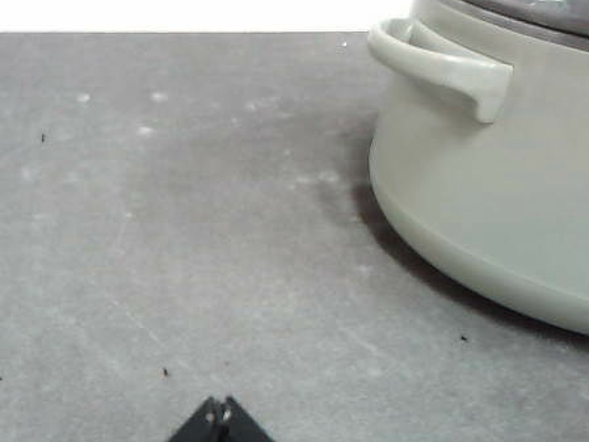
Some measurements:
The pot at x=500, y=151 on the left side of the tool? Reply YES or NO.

NO

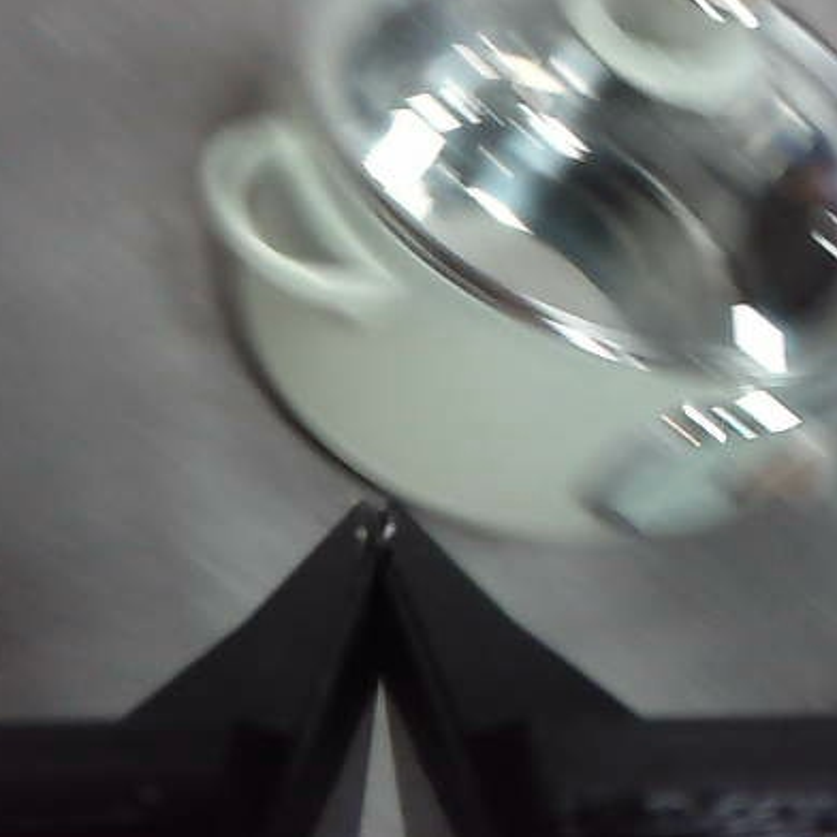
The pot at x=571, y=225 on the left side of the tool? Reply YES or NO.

NO

